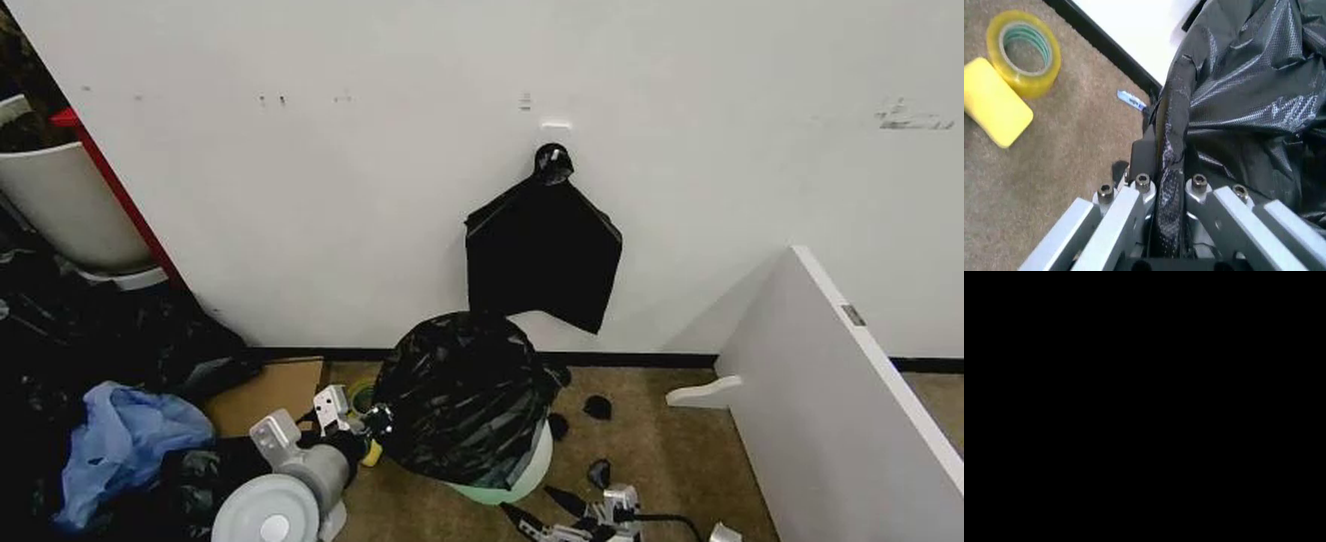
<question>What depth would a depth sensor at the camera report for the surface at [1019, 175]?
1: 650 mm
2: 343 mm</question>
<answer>2</answer>
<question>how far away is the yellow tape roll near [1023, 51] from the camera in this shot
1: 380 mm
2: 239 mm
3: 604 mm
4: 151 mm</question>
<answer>1</answer>
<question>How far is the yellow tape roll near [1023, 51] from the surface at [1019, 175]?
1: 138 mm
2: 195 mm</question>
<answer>2</answer>
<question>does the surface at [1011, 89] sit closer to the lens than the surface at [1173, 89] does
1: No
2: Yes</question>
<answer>1</answer>
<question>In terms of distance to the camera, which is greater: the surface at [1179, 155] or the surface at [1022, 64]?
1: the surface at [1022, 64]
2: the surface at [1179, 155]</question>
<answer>1</answer>
